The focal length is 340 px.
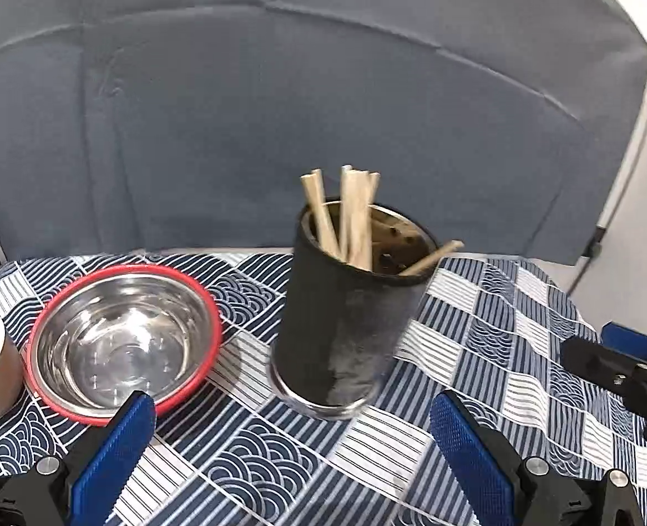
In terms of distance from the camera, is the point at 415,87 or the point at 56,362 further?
the point at 415,87

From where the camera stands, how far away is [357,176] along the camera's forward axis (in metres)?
0.267

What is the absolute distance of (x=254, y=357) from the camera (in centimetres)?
32.3

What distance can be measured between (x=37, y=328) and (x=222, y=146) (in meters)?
0.272

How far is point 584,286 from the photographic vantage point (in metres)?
0.721

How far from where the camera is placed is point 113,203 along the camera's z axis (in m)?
0.357

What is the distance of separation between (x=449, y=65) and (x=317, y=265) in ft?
1.091

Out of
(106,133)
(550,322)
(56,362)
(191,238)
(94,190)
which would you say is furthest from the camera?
(550,322)

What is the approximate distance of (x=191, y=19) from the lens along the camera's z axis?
26.1cm

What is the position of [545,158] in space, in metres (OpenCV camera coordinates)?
(0.382, -0.189, 0.477)

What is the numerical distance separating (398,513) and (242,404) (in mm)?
167

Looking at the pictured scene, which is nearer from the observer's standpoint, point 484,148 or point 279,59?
point 279,59

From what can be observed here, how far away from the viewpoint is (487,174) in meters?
0.474

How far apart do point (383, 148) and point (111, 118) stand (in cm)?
32.5

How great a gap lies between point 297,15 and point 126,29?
176 millimetres

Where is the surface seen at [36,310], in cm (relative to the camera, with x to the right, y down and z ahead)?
(-33.6, 4.6, 29.4)

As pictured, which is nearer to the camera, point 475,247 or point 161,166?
point 161,166

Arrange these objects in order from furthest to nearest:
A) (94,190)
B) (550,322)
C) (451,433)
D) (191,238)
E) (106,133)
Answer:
(550,322), (191,238), (94,190), (106,133), (451,433)

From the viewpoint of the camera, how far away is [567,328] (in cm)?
48.2

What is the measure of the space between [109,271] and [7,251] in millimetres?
244

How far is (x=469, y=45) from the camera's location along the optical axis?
13.45 inches

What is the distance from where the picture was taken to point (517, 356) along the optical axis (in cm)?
40.1

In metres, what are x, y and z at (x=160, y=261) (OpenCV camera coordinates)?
(-0.208, -0.005, 0.402)
